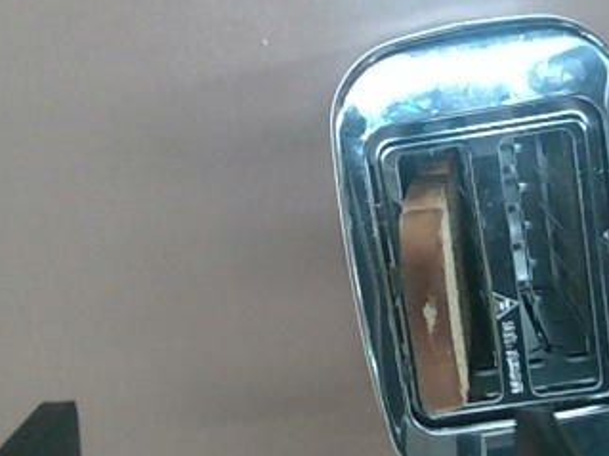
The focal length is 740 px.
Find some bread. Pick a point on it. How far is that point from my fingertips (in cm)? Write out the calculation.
Where the fingertips would meet: pixel (305, 424), depth: about 16.4 cm
Bread: pixel (432, 268), depth: about 33.7 cm
Ahead = object depth - fingertip depth = 33.7 - 16.4 = 17.3 cm
Right of the fingertips: about 4.6 cm
Down from the fingertips: about -0.9 cm
Total distance = sqrt(ahead^2 + right^2 + down^2) = sqrt(17.3^2 + 4.6^2 + (-0.9)^2) = 17.9 cm
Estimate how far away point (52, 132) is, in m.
0.570
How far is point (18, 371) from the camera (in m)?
0.605
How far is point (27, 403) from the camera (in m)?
0.610
